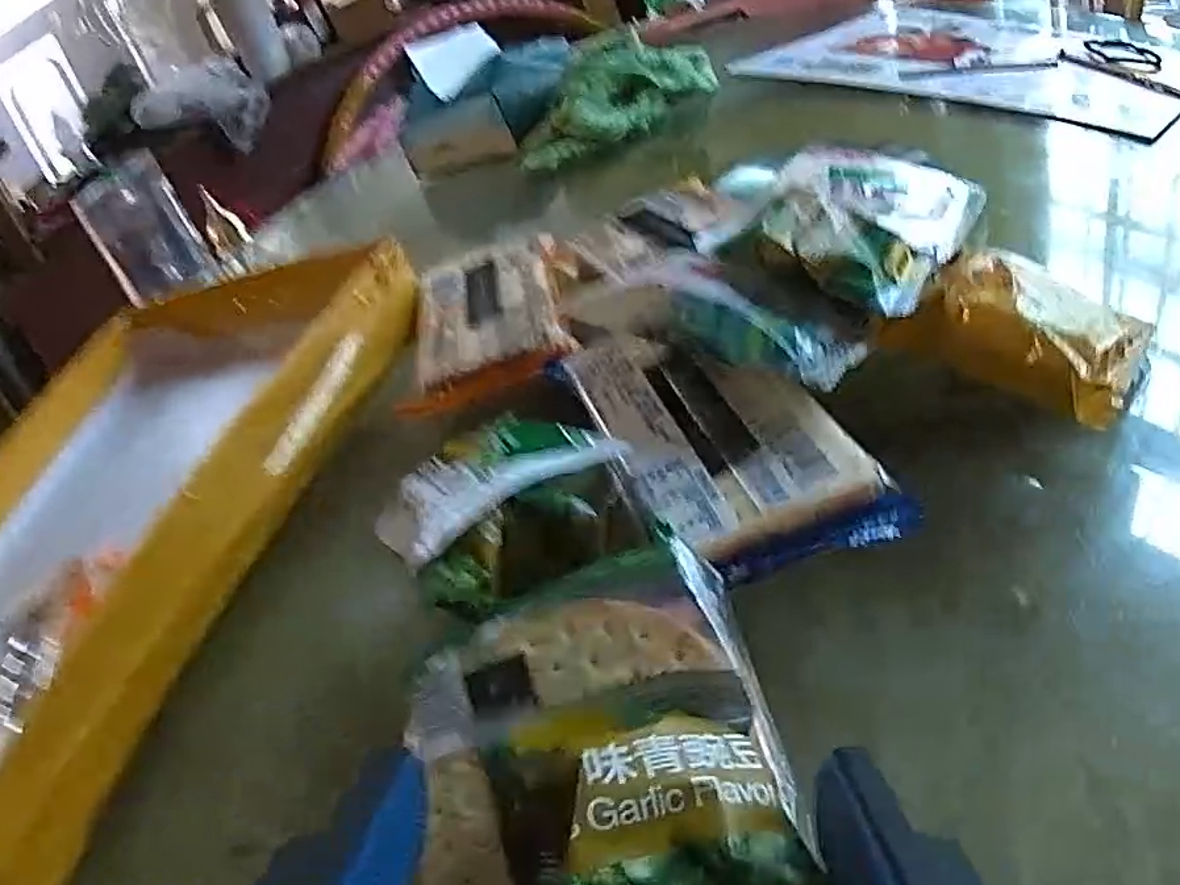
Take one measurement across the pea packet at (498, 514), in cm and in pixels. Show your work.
Real size ≈ 5.7 cm
Endpoints: (403, 557), (622, 460)
Size in pixels = √((622 - 403)² + (557 - 460)²) = 240 px
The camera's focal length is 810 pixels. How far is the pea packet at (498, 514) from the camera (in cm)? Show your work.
Distance = focal length · real size / size in pixels = 810 · 5.7 / 240 = 19.2 cm
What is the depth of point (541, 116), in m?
0.487
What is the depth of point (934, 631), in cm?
20.4
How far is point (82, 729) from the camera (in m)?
0.198
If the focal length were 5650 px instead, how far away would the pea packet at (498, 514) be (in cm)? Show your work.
Distance = focal length · real size / size in pixels = 5650 · 5.7 / 240 = 134.2 cm
